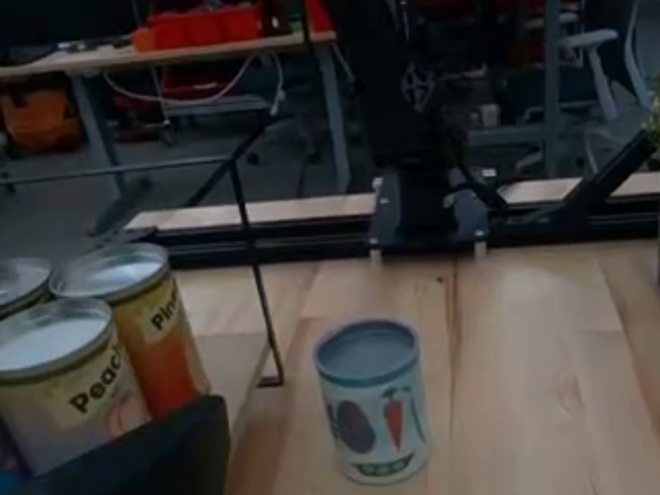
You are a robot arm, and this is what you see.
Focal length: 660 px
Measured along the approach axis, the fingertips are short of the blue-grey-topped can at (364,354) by 27.6 cm.
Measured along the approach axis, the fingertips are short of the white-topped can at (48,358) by 18.5 cm.
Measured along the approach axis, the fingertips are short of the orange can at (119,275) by 26.6 cm.
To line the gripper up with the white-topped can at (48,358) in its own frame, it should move 18.1 cm to the left and 6.6 cm down.
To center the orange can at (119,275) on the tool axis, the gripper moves 17.9 cm to the left and 4.9 cm down.
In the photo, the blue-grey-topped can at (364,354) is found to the left of the gripper.
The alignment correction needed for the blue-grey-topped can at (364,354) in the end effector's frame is 4.1 cm to the left and 10.2 cm down.
